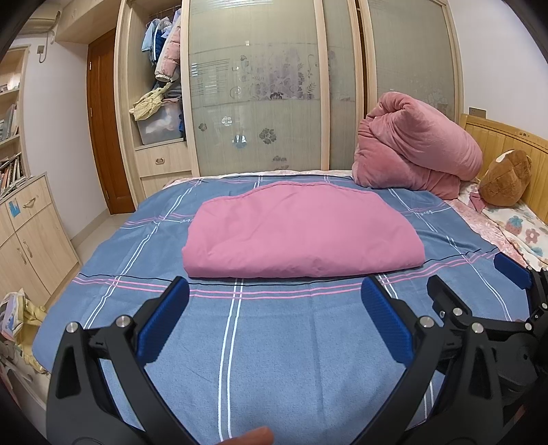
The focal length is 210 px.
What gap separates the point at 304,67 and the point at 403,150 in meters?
0.679

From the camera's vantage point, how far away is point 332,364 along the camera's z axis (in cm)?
24.9

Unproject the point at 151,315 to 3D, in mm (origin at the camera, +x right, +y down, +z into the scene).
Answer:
(-55, 44, 76)

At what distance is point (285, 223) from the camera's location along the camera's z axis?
47.0 cm

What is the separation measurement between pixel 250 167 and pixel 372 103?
827 mm

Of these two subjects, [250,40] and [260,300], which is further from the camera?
[250,40]

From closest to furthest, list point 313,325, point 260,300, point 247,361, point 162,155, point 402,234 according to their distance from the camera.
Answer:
point 247,361, point 313,325, point 260,300, point 402,234, point 162,155

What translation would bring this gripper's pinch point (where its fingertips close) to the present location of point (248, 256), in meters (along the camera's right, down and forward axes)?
(-0.051, 0.040, 0.270)

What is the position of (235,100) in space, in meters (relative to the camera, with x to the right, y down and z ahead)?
(-0.215, -0.641, 1.007)

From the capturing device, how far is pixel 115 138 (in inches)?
58.17

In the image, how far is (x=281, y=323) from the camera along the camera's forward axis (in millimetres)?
324

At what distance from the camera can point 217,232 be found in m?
0.456

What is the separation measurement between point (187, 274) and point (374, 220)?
454 millimetres

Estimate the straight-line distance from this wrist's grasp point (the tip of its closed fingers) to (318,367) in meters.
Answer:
0.227

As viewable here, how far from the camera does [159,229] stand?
59.9 cm

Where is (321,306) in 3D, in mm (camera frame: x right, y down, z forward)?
(86, 161, 353)

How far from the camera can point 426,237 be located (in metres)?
0.509

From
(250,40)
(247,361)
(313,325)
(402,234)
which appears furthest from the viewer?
(250,40)

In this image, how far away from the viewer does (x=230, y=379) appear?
0.757 ft

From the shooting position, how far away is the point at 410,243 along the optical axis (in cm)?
41.9

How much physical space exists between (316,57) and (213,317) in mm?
1233

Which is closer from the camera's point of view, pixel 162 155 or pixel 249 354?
pixel 249 354

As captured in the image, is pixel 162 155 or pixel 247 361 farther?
pixel 162 155

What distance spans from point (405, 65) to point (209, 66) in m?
1.172

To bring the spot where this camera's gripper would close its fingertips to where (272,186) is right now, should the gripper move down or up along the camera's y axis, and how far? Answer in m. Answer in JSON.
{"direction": "up", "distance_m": 0.129}

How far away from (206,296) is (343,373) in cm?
28.4

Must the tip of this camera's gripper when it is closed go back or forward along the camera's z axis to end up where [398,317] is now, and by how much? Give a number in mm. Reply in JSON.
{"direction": "back", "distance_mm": 56}
